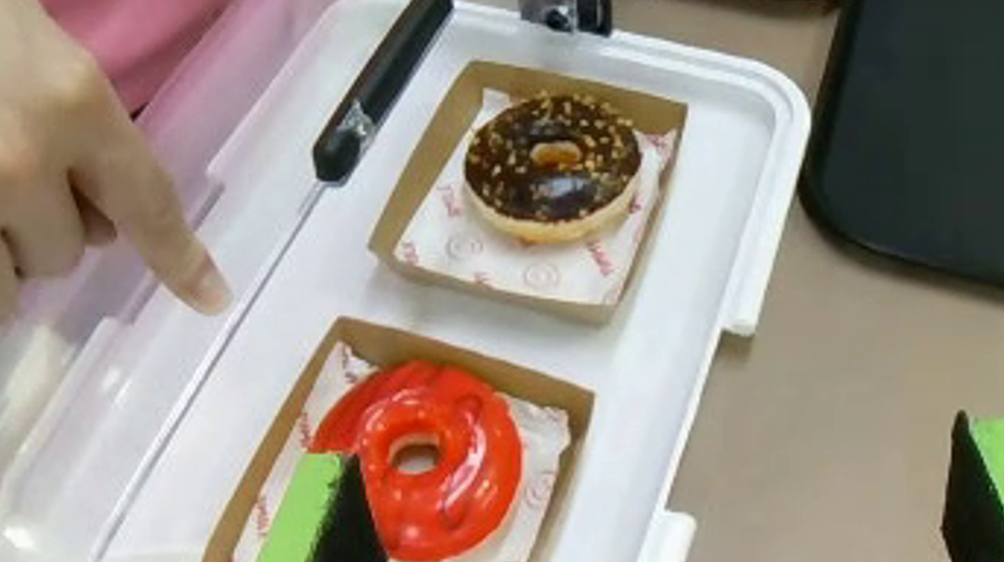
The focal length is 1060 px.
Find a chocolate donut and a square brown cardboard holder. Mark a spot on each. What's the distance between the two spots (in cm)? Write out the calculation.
Chocolate donut: at (554, 162), depth ≈ 55.7 cm
Square brown cardboard holder: at (651, 112), depth ≈ 59.3 cm
Difference across the image ≈ 6.0 cm
Depth difference = 59.3 - 55.7 = 3.6 cm
Total distance = √(difference across the image² + depth difference²) = √(6.0² + 3.6²) = 7.0 cm
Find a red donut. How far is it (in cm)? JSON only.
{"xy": [437, 513], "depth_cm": 41.6}
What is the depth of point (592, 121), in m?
0.575
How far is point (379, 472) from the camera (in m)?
0.427
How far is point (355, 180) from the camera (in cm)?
58.8
